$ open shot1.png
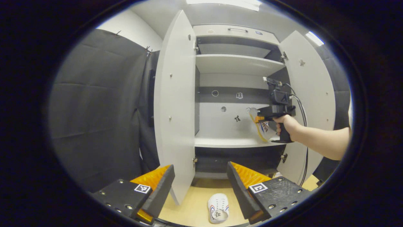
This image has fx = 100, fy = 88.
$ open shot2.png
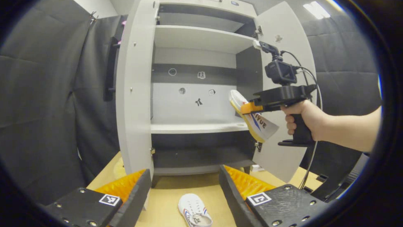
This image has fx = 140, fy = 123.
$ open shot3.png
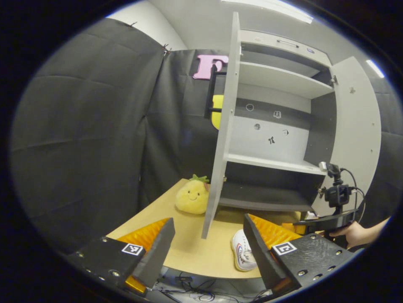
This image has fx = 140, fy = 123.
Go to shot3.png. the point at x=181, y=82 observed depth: 34.4 inches
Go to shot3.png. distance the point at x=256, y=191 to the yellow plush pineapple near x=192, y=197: 12.7 inches
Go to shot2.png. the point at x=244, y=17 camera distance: 19.7 inches
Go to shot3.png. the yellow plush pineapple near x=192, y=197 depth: 23.2 inches
